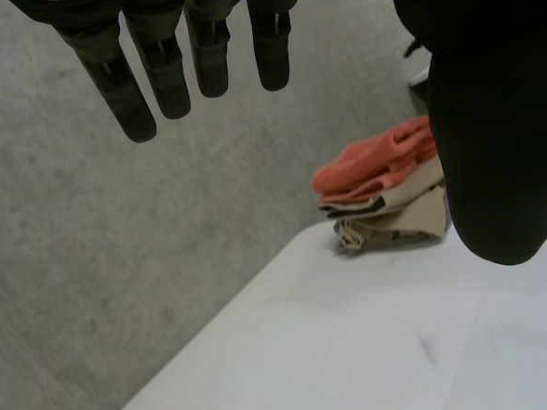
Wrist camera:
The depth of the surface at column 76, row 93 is 28 in.
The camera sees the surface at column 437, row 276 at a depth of 19 in.
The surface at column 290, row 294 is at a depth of 26 in.
